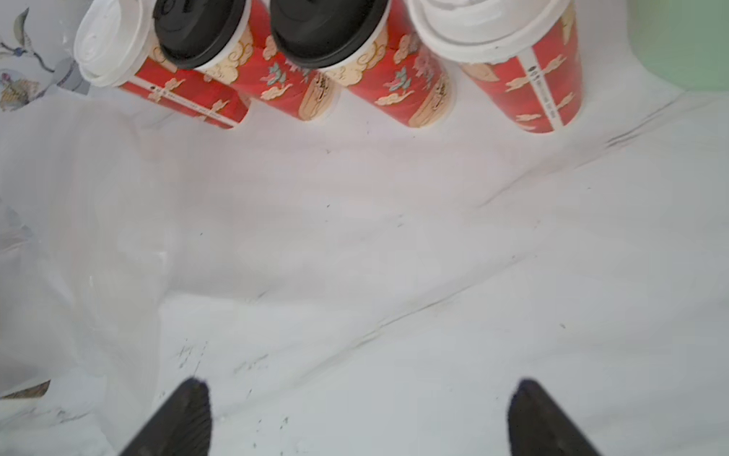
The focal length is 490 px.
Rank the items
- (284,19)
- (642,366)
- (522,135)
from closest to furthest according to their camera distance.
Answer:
(284,19), (642,366), (522,135)

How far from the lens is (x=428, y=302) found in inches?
16.06

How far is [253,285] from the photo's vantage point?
502 mm

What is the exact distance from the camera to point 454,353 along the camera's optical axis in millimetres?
392

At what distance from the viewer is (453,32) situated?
0.236 metres

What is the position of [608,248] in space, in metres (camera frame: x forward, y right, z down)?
(0.348, 0.170, 0.011)

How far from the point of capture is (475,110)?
1.353 feet

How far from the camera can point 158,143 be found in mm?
622

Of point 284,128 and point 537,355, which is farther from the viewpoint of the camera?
point 284,128

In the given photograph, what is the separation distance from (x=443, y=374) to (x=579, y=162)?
0.597ft

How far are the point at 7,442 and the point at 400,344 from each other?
0.557 meters

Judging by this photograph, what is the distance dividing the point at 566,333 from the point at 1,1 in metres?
0.848

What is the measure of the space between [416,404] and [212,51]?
0.964 ft

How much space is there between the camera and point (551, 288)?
1.194 ft

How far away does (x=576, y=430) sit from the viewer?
8.6cm

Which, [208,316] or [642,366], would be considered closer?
[642,366]

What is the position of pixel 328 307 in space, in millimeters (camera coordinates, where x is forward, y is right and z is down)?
(454, -33, 63)

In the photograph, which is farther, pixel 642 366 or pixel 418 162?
pixel 418 162

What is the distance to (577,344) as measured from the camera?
0.351 meters

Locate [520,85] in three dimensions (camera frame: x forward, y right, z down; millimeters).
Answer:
(281, 93, -80)

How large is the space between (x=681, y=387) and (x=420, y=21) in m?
0.262

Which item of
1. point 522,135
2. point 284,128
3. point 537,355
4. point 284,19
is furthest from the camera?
point 284,128

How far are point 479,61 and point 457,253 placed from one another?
0.615 ft
